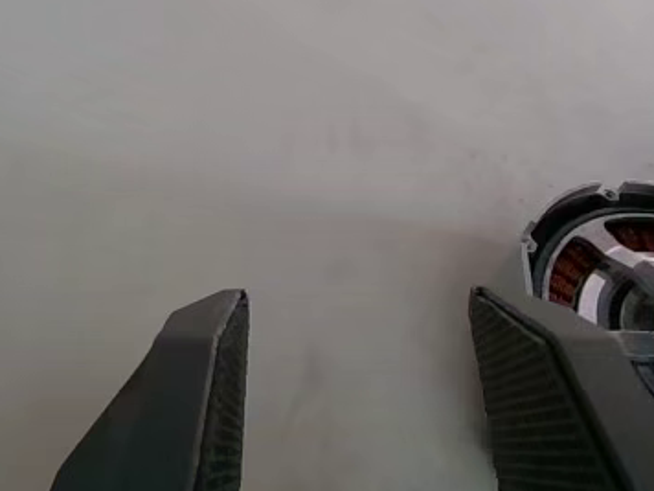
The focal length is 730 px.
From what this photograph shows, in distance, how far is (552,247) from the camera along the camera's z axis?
0.584 feet

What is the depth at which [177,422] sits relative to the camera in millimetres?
69

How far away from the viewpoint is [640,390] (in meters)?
0.071

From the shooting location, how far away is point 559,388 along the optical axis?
7.3 centimetres

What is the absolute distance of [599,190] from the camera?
19.2 cm

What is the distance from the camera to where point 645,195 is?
0.191 meters

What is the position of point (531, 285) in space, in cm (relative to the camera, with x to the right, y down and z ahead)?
(4.7, 0.9, 17.1)

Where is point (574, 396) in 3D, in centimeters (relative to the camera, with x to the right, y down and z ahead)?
(2.3, 1.4, 7.0)

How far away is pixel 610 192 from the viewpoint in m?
0.191

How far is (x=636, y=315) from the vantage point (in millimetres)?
174

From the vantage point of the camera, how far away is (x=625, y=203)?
0.191 metres

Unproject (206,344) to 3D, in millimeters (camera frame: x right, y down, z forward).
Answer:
(-13, 11, 79)
